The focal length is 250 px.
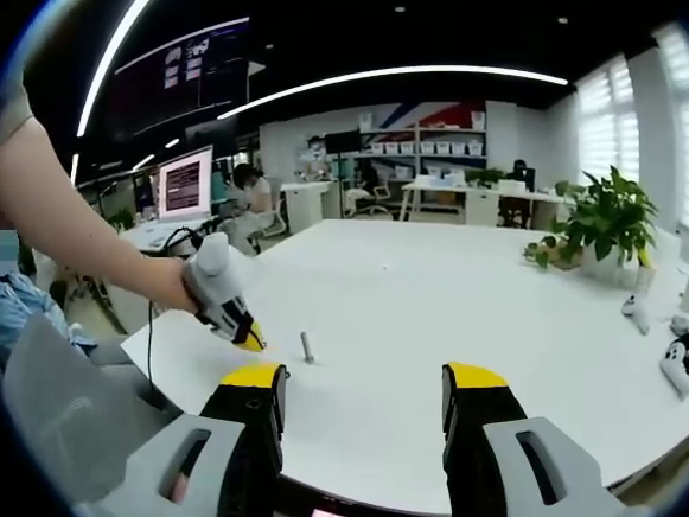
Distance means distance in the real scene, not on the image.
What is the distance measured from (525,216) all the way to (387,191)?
9.400 ft

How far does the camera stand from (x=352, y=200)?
455.0cm

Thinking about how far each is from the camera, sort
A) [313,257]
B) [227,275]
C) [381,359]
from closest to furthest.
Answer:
[227,275], [381,359], [313,257]

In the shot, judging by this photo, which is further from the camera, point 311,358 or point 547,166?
point 547,166

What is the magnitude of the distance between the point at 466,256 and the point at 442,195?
13.991 feet

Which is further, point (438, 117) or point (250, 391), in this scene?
point (438, 117)

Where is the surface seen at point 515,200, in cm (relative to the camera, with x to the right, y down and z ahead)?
(246.6, -83.3, 294.4)

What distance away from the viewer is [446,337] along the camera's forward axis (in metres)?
0.416

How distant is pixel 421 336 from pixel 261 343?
0.282 meters

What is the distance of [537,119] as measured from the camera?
11.045 feet

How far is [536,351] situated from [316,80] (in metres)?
4.350

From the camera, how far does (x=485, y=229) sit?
1056 mm

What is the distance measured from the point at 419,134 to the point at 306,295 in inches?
201.53

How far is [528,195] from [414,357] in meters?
3.071

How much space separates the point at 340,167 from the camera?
3939mm

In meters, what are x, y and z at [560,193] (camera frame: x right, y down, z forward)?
(0.727, -0.218, 0.588)

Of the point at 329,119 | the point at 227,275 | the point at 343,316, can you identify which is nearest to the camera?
the point at 227,275

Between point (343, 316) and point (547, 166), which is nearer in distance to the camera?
point (343, 316)

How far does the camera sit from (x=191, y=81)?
55.5cm

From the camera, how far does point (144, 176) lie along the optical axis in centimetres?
385.4

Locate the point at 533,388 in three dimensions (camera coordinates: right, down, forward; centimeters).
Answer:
(28.3, 19.9, 25.9)

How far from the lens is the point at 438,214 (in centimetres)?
438.4

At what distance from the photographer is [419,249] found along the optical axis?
0.855m
